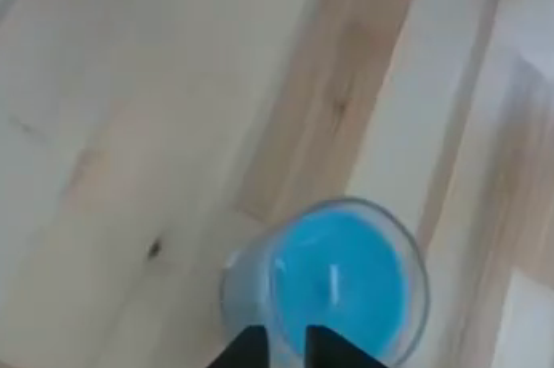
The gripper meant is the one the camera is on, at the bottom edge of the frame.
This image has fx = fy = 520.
[request] Suppose you drive the end effector forward by 2.2 in. Would you still come up short of the blue candle?
Options: No | Yes
[reply] No
[request] Horizontal alignment with the blue candle requires moving which way, left or right?
Options: left | right
[reply] right
